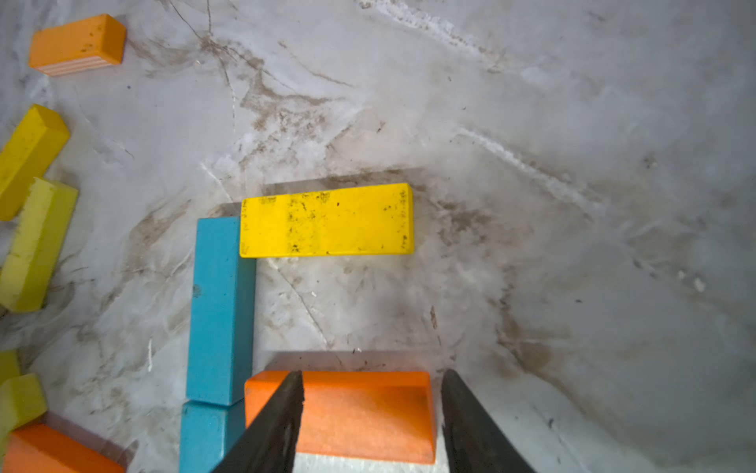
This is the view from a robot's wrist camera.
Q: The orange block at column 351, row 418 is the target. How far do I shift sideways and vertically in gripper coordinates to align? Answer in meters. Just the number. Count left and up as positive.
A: [+0.010, -0.028]
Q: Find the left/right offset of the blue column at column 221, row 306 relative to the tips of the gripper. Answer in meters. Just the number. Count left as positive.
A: +0.079
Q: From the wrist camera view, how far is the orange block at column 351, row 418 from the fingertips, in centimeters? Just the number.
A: 3.0
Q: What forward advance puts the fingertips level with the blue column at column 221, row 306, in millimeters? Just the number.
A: 43
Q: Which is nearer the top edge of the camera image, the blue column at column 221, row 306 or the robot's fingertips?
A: the blue column at column 221, row 306
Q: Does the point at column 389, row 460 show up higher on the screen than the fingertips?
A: no
